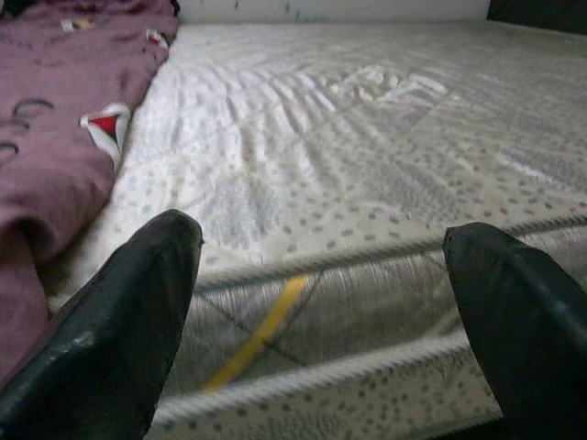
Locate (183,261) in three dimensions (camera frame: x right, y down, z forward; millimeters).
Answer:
(-25, 11, 85)

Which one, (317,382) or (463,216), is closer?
(317,382)

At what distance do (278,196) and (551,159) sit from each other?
29.1 cm

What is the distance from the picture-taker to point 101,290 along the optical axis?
0.207 ft

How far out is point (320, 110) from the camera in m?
0.525

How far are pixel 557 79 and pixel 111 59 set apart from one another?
32.90 inches

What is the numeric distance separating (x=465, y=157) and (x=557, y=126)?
18.1cm

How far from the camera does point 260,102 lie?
1.816 feet

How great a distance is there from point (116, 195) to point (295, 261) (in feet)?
0.576

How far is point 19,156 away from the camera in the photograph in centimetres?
30.2

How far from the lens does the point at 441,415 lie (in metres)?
0.328

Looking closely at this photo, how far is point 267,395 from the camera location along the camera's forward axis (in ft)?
0.802

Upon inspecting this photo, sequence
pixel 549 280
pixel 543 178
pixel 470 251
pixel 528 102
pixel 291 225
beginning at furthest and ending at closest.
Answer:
pixel 528 102 → pixel 543 178 → pixel 291 225 → pixel 470 251 → pixel 549 280

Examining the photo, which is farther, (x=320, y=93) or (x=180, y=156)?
(x=320, y=93)

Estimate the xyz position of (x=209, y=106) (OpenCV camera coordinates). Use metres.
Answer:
(-0.119, -0.155, 0.535)

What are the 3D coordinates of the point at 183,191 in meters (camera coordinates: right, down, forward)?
(-0.096, -0.021, 0.328)

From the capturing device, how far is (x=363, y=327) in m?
0.249

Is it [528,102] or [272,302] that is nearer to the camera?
[272,302]

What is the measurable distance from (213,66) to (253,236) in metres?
0.596

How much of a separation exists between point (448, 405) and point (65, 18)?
1326 mm

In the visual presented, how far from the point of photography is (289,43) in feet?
3.329

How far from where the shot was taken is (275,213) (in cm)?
29.9

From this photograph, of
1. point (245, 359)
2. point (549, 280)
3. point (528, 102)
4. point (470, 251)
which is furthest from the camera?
point (528, 102)
